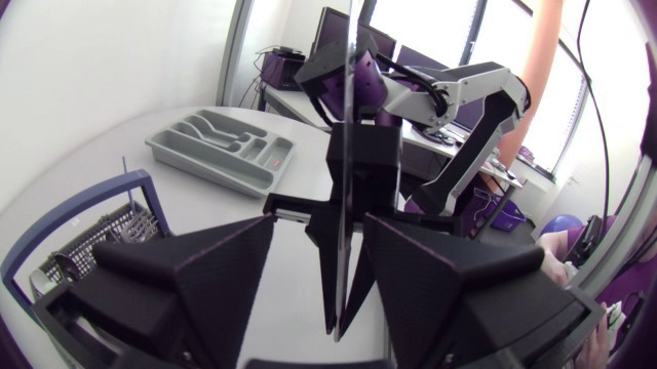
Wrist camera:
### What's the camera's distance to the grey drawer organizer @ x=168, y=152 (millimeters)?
about 463 millimeters

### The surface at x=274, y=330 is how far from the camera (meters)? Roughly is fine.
about 0.27 meters

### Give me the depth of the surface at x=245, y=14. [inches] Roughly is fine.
about 29 inches

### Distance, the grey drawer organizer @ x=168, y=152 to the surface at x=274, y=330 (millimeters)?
about 439 millimeters

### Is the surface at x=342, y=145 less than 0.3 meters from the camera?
yep

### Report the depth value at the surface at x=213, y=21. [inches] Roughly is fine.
about 35 inches

